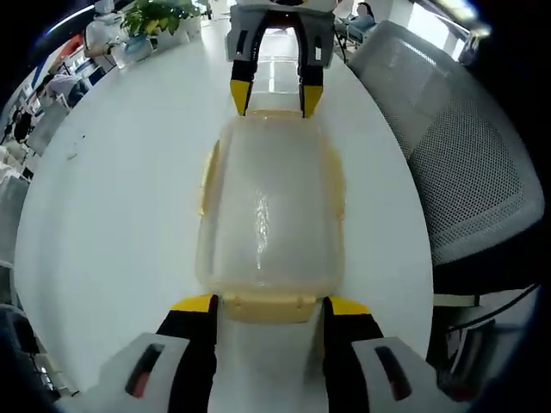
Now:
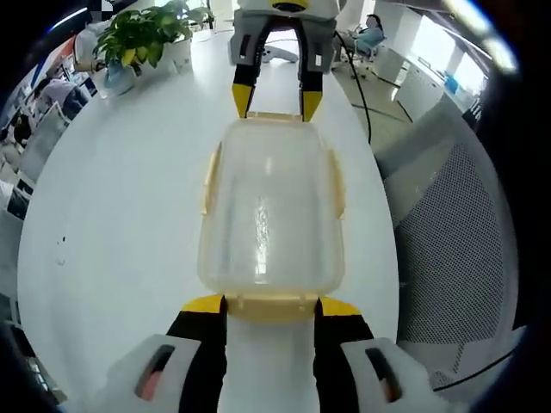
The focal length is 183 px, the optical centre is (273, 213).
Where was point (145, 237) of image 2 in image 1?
[170, 95]
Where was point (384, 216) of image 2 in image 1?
[357, 83]
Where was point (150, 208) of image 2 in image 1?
[176, 84]
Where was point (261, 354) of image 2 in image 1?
[260, 134]
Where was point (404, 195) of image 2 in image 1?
[375, 81]
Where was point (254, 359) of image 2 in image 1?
[253, 139]
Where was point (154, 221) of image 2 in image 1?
[179, 87]
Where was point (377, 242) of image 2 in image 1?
[354, 90]
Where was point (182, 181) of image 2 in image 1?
[203, 70]
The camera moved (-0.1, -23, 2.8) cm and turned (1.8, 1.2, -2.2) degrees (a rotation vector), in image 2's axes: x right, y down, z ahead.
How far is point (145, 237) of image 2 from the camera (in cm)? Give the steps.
Same point in image 1: (170, 95)
Lens distortion: too large to triangulate
Depth by eye ≈ 19.9 cm
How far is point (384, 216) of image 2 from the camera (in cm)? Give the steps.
Same point in image 1: (357, 83)
Lens distortion: too large to triangulate
Depth by eye ≈ 22.9 cm
